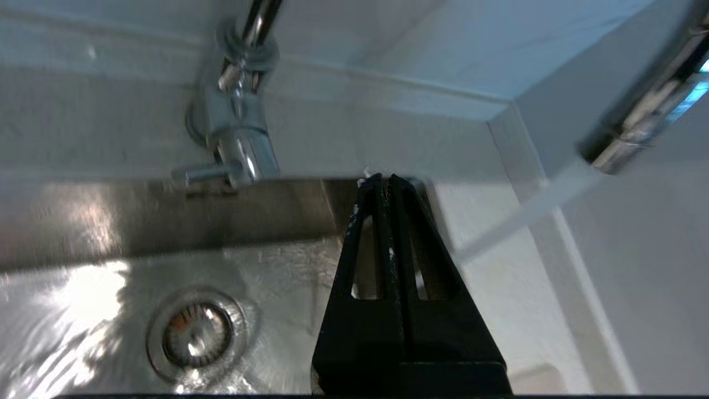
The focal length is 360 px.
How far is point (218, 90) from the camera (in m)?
0.263
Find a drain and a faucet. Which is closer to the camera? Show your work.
Drain: pixel (195, 344), depth ≈ 44.9 cm
Faucet: pixel (225, 118), depth ≈ 27.1 cm
Compare the depths: 27.1 < 44.9
Closer: faucet
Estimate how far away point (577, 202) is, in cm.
46.8
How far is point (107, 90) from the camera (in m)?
0.296
